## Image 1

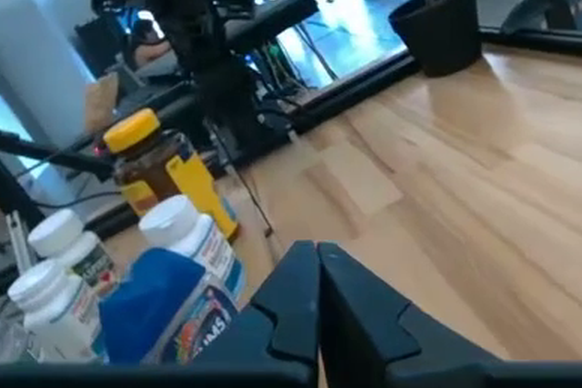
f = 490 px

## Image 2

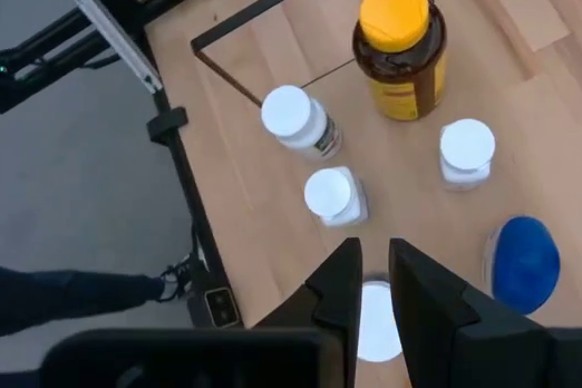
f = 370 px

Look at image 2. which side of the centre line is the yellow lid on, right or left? right
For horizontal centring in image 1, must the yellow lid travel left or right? right
